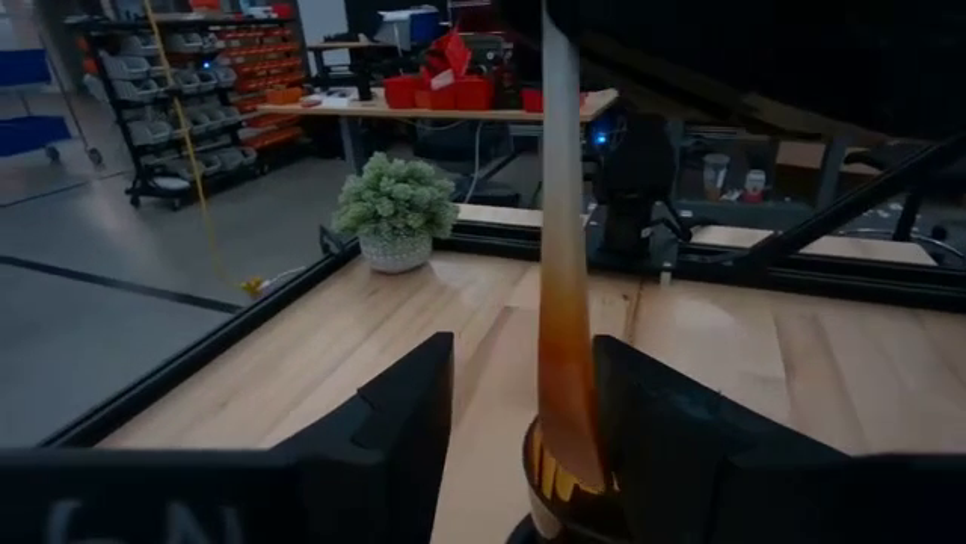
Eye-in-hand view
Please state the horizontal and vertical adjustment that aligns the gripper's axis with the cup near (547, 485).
It's 1.8cm to the right and 11.4cm down in the gripper's frame.
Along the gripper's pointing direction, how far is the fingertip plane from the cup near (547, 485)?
8.4cm more.
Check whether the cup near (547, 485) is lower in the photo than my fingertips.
Yes.
